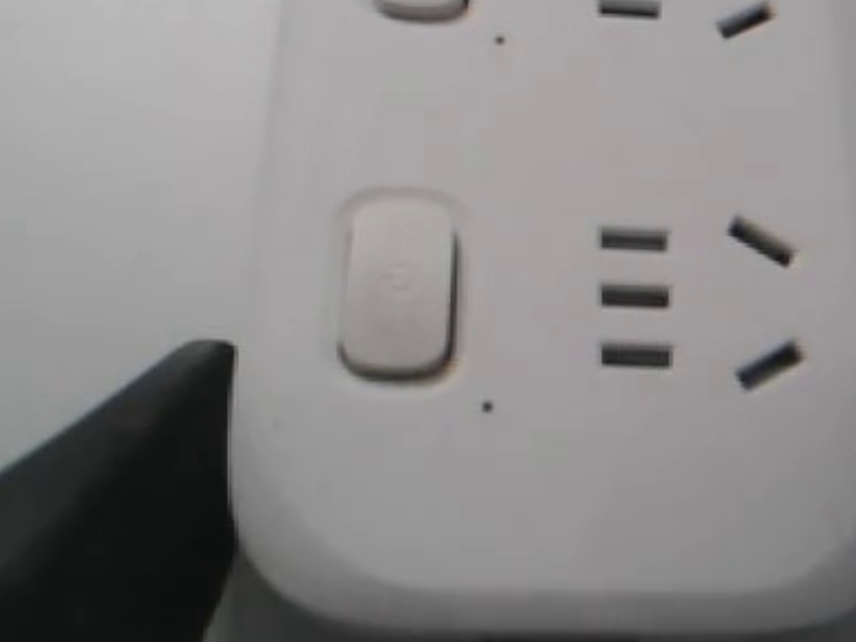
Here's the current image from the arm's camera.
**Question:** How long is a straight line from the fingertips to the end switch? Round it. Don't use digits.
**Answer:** one inch

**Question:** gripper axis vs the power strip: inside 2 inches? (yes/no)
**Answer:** yes

